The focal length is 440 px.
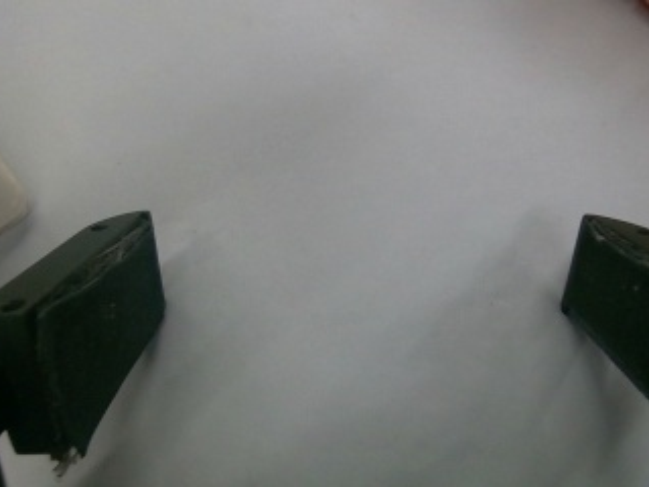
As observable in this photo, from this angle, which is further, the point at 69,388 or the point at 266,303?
the point at 266,303

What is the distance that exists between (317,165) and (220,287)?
3.9cm

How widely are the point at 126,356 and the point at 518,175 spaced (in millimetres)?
99

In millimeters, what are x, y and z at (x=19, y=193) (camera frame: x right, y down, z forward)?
(-70, -11, 102)

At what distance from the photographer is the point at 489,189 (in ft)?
0.362

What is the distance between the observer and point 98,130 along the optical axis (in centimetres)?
11.7

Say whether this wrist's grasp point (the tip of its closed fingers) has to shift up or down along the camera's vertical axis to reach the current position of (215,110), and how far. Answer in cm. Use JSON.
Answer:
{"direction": "up", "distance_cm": 3.1}

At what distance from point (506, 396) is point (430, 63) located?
9.2cm

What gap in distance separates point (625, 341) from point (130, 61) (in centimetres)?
13.7

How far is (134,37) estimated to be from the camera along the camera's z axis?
0.429 feet

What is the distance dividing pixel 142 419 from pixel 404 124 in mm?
93

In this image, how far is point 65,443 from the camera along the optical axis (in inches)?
2.47

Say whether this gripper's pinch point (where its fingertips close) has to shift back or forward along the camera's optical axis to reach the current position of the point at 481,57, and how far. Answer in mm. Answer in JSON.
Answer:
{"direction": "forward", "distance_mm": 21}

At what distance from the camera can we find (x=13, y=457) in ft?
0.258

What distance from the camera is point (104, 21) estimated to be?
13.3 cm

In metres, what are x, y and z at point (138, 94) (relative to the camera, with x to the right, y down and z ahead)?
(-0.051, -0.041, 0.122)

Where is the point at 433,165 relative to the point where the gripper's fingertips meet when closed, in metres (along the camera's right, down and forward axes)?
(0.021, -0.016, 0.005)

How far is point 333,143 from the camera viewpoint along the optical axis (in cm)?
11.6

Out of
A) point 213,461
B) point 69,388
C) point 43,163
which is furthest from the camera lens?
point 43,163

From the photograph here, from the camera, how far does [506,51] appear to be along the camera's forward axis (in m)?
0.129

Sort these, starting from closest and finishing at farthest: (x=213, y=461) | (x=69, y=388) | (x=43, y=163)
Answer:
(x=69, y=388) < (x=213, y=461) < (x=43, y=163)

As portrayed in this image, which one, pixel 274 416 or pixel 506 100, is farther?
pixel 506 100

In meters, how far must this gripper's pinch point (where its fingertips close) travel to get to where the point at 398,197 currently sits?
0.013

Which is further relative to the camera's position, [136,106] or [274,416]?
[136,106]

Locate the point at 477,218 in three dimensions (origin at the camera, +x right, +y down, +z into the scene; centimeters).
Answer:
(3.8, -0.6, 10.7)

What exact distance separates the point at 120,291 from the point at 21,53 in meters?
0.098

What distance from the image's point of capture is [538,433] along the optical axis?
0.087m
